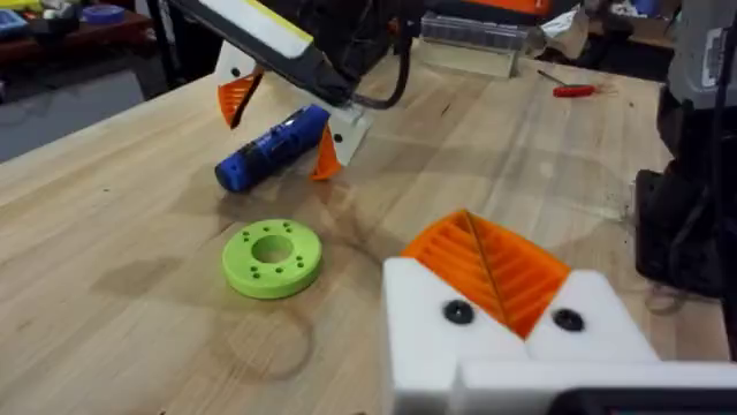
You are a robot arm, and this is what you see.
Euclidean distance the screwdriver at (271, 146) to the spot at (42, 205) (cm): 25.1
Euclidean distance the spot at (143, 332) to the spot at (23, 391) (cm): 7.9
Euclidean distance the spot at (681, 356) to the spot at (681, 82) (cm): 23.1
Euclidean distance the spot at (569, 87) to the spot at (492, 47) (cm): 15.4
